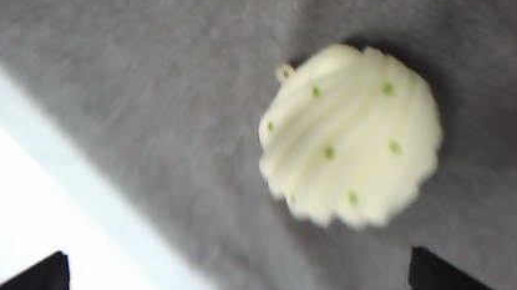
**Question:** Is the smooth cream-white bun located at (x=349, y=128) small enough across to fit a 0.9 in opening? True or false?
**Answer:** false

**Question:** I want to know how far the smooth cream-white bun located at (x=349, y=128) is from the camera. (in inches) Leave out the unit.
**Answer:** 6.6

